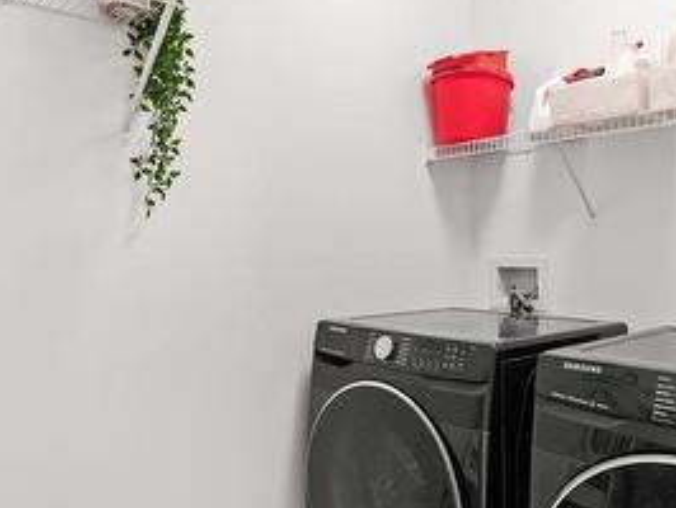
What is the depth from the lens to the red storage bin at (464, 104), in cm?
217.2
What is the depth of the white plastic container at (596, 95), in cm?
178.9
